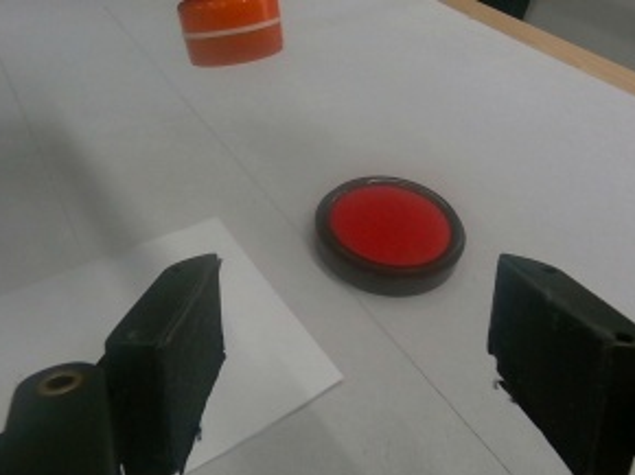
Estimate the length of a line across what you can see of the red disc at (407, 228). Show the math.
Real size ≈ 5.5 cm
Edges: (332, 213), (450, 237)
Size in the image = √((450 - 332)² + (237 - 213)²) = 120 px
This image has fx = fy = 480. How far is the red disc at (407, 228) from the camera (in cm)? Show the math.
Depth = focal length · real size / size in the image = 480 · 5.5 / 120 = 22.0 cm
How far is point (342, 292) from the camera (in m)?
0.205
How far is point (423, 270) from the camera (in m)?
0.199
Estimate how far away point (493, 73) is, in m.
0.363
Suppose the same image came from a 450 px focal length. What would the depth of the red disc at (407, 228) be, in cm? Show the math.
Depth = focal length · real size / size in the image = 450 · 5.5 / 120 = 20.6 cm
